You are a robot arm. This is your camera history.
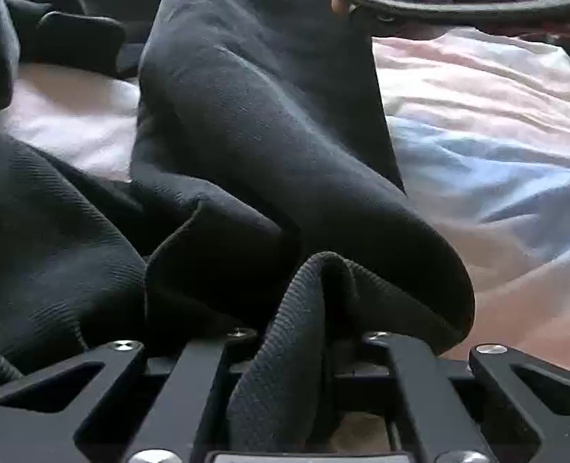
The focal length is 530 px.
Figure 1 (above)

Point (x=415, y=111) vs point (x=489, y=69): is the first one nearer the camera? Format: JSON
{"result": true}
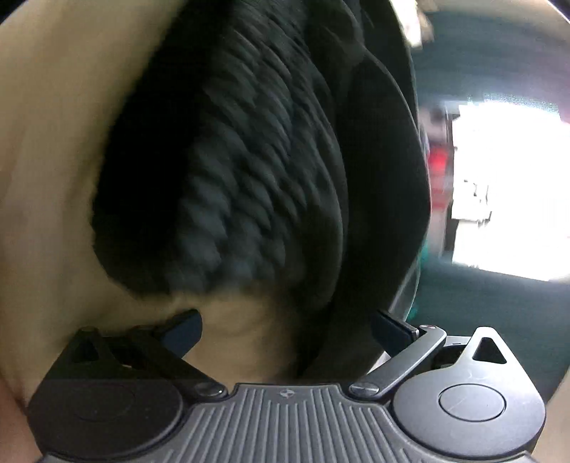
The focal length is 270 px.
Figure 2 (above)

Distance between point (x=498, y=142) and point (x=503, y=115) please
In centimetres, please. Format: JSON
{"result_cm": 23.0}
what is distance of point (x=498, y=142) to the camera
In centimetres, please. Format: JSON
{"result_cm": 145.1}
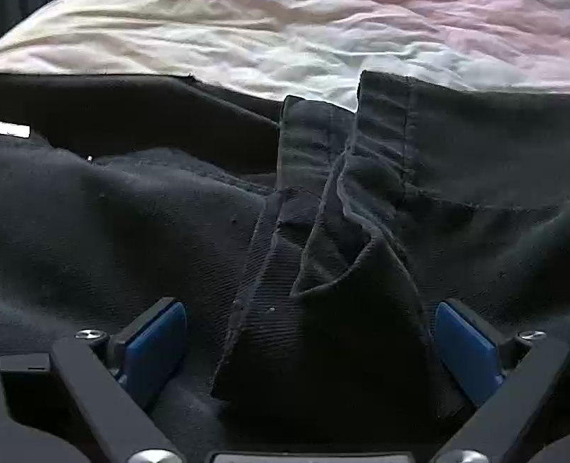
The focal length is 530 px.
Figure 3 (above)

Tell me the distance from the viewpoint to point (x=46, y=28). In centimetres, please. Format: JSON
{"result_cm": 49.4}
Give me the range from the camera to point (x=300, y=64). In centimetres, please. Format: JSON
{"result_cm": 45.0}
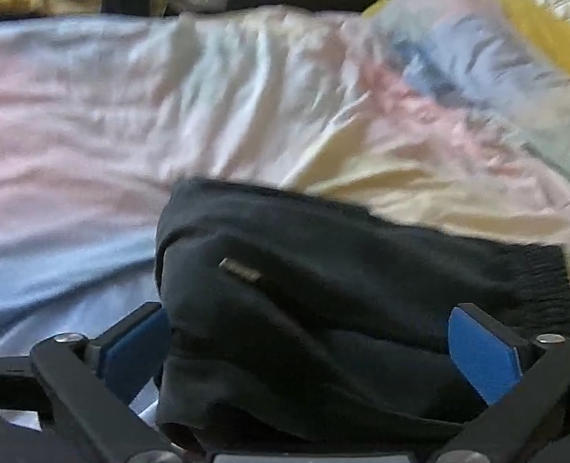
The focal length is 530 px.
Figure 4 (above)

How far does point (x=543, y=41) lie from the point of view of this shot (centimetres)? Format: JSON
{"result_cm": 96.5}
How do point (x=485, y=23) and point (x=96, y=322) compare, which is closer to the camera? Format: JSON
{"result": "point (x=96, y=322)"}
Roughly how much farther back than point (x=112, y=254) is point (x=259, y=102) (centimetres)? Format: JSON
{"result_cm": 24.1}
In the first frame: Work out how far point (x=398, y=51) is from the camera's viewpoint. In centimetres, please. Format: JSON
{"result_cm": 52.7}
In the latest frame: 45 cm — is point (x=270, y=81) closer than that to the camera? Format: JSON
{"result": false}
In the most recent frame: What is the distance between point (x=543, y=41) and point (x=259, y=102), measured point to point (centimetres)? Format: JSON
{"result_cm": 69.8}
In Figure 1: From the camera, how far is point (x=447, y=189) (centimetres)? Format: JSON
{"result_cm": 29.5}
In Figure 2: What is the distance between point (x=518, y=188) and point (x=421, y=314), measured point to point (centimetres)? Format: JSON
{"result_cm": 126.3}
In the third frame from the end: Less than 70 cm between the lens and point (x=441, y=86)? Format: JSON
{"result": false}
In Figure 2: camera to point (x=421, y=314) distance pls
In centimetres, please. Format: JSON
{"result_cm": 180.1}
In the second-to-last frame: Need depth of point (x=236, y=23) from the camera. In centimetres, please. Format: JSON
{"result_cm": 52.0}
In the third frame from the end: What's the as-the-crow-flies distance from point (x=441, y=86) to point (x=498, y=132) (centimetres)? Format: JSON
{"result_cm": 57.9}
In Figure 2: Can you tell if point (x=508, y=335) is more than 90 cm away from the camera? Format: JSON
{"result": true}
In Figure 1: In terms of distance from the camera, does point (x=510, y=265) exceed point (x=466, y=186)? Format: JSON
{"result": false}
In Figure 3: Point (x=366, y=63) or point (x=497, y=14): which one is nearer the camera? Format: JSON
{"result": "point (x=366, y=63)"}
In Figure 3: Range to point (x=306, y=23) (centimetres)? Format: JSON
{"result_cm": 53.1}
